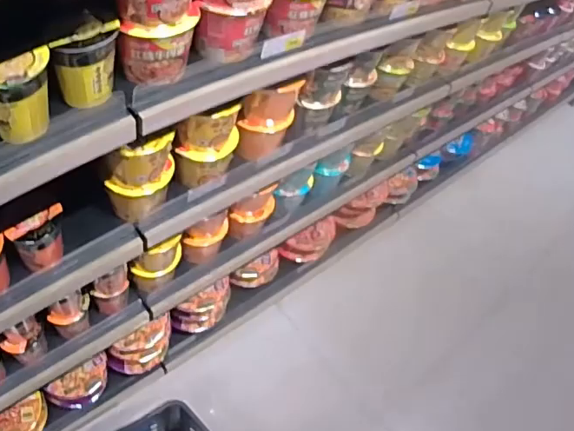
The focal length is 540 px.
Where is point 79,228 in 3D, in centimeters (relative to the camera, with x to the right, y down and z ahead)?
(-36.4, 1.9, 89.3)

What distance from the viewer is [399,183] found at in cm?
175.2

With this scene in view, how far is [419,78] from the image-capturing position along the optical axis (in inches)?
53.14

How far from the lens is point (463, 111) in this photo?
1817mm

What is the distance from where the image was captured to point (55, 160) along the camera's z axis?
675 millimetres

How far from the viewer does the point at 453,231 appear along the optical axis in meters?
1.931

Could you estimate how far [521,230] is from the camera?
2.023 meters

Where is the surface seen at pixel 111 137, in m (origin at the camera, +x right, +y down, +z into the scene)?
(-0.245, -0.112, 0.723)

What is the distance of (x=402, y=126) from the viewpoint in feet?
4.891

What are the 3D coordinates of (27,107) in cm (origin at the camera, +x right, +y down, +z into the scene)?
(-32.8, -14.3, 61.9)

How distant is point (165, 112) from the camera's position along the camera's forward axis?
74.1cm

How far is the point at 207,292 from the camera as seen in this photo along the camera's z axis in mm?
1315
